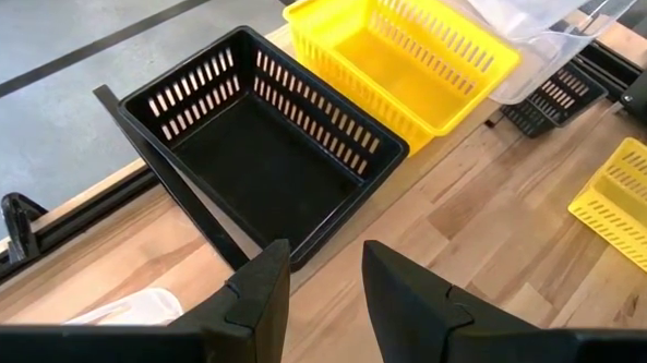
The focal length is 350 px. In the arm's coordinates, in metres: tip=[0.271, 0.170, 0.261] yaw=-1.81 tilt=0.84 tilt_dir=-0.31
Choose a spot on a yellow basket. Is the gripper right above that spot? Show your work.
Yellow basket: pixel (609, 204)
Spot straight below the gripper: (292, 345)
Error right in the picture: about 0.360 m
Error up in the picture: about 0.142 m
Picture right, in the arm's axes = (cos(yaw), sin(yaw)) = (cos(-1.81), sin(-1.81)) = (-0.237, -0.972)
Picture up, in the arm's axes = (-sin(yaw), cos(yaw)) = (0.972, -0.237)
Move = error right * picture right + error up * picture up = 0.360 * (-0.237, -0.972) + 0.142 * (0.972, -0.237) = (0.053, -0.384) m
Goal = tip + move = (0.271, 0.170) + (0.053, -0.384) = (0.324, -0.214) m
Distance to move = sqrt(0.053^2 + (-0.384)^2) = 0.388 m
Lined up (within 0.02 m)? 0.388 >= 0.02, so no
